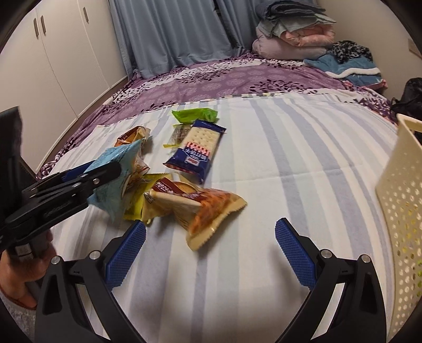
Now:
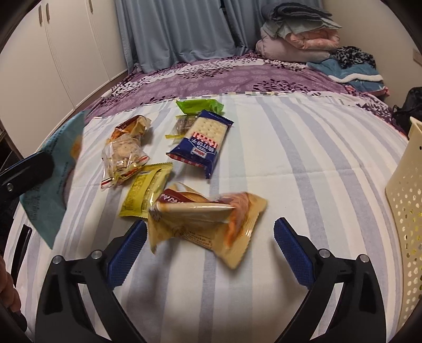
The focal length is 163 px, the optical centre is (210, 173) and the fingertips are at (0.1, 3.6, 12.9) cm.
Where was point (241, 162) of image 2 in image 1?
[232, 167]
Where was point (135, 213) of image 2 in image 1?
[135, 217]
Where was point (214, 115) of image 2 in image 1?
[207, 124]
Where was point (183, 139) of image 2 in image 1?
[178, 149]
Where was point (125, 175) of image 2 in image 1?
[129, 183]
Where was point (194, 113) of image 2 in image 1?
[189, 121]
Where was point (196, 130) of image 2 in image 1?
[190, 140]
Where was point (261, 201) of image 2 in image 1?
[240, 202]
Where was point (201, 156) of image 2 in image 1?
[195, 164]
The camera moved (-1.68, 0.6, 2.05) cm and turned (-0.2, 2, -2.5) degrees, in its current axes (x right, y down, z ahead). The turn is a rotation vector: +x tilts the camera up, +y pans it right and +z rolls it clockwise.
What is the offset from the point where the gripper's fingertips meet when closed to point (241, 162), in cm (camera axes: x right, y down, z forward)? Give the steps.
Match in image 1: (232, 167)
Lens distortion: small
With the camera's turn undone = (232, 167) rotated by (0.2, -2, 2.5) degrees = (226, 167)
Shift in x = 226 - 241 = -15 px
Pixels from centre = 226 - 210 = 16 px
Depth = (focal length * move right - pixels from centre * move ahead) / shift = (163 * (-1.68) - 16 * 2.05) / (-15) = (-273.84 - 32.8) / (-15) = -306.64 / (-15) = 20.4 cm
Right of the camera = (x - centre x) * depth / focal length = (241 - 210) * 20.4 / 163 = 3.9 cm
Down from the camera = (y - centre y) * depth / focal length = (162 - 173) * 20.4 / 163 = -1.4 cm
Offset = (right, down, depth) - fingertips = (3.9, -1.4, 20.4) - (0.1, 3.6, 12.9) = (3.8, -5.0, 7.5) cm
Between the fingers? no
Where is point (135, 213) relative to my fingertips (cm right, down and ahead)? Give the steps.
Match in image 1: (135, 217)
Lens distortion: too large to triangulate
Estimated depth ≈ 16.3 cm
Right of the camera ≈ -8.3 cm
Down from the camera ≈ 4.4 cm
Offset = (right, down, depth) - fingertips = (-8.3, 4.4, 16.3) - (0.1, 3.6, 12.9) = (-8.4, 0.8, 3.4) cm
Between the fingers? no
